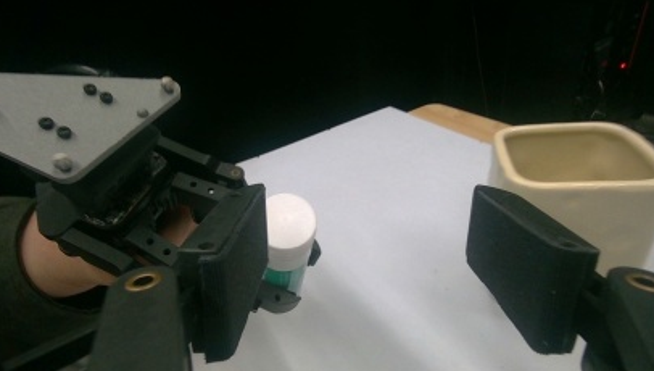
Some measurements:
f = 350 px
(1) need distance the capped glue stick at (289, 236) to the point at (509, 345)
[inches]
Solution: 6.5 in
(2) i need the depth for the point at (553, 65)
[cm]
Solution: 135.9 cm
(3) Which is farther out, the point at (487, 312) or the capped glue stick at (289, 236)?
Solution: The point at (487, 312)
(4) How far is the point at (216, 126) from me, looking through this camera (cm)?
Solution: 106.7 cm
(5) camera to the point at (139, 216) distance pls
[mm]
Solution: 179 mm
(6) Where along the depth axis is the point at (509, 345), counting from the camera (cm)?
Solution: 22.2 cm
